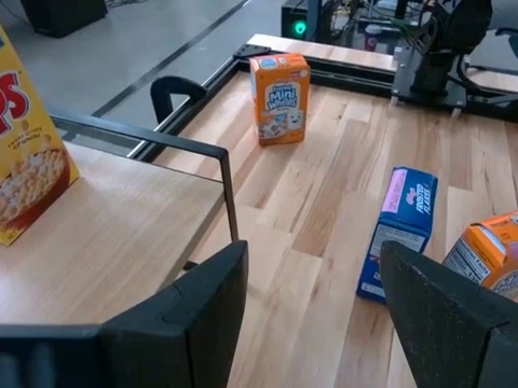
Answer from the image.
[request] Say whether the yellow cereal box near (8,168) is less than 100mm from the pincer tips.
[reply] No.
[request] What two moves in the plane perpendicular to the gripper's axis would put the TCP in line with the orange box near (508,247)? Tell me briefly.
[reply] It's 155mm to the right and 68mm down.
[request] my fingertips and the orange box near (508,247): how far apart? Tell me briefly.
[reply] The orange box near (508,247) sits 216mm from the gripper's fingertips.
